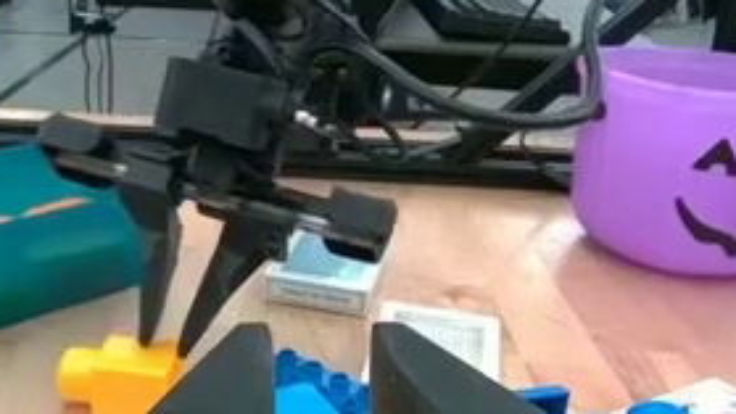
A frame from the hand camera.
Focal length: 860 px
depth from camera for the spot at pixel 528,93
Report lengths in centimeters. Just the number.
75.8
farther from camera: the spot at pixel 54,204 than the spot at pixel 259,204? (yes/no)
Yes
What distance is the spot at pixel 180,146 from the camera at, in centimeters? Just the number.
40.5
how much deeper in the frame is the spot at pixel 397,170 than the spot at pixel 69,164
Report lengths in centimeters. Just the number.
35.7
